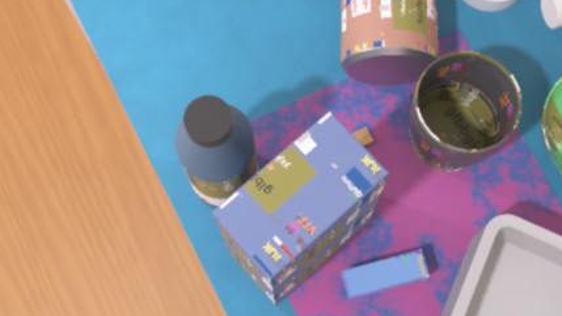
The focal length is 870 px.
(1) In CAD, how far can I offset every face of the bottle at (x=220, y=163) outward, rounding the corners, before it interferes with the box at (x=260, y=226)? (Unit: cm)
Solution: 2.0
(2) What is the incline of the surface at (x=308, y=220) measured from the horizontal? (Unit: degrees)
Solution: 0
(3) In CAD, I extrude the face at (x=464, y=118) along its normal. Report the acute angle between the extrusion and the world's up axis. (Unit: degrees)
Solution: 0
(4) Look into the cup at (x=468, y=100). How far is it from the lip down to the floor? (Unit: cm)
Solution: 8.4
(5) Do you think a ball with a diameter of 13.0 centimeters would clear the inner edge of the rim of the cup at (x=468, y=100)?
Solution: no
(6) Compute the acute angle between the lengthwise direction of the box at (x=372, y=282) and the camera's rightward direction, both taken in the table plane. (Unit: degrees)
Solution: 14
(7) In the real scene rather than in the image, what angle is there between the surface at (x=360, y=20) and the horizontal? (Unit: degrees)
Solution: 41
